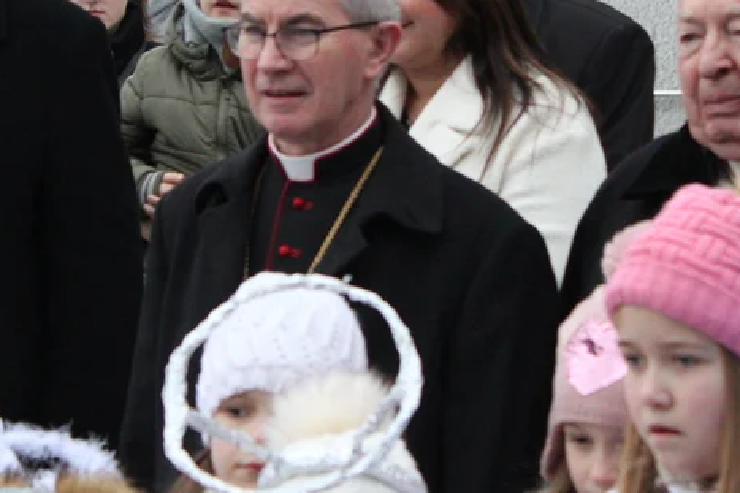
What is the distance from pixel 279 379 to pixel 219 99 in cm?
342

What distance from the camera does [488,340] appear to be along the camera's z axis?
3.61m

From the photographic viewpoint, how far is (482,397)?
358cm

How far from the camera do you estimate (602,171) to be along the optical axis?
420 centimetres

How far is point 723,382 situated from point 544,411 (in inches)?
29.7

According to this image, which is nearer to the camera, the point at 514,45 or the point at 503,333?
the point at 503,333

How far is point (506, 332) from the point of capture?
11.8ft

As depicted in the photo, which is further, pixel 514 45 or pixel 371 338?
pixel 514 45

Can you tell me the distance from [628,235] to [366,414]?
0.44 metres

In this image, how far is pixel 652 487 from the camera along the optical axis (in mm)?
3051

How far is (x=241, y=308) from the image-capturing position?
131 inches

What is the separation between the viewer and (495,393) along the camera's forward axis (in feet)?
11.7

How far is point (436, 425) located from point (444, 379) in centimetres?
7

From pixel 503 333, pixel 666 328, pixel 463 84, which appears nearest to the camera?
pixel 666 328

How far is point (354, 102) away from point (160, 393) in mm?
586

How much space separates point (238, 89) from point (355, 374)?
3.52 m

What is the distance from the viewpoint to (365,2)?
12.4ft

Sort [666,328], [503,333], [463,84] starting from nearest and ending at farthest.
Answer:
[666,328] → [503,333] → [463,84]

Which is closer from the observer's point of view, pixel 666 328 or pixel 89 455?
pixel 666 328

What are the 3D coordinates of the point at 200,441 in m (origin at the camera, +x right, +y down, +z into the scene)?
(-0.28, 0.32, 3.76)

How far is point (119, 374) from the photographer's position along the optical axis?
4590 millimetres

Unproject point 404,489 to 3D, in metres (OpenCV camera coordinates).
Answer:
(0.05, 0.33, 3.14)

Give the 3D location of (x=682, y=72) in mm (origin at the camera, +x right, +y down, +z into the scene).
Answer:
(482, -269, 3549)
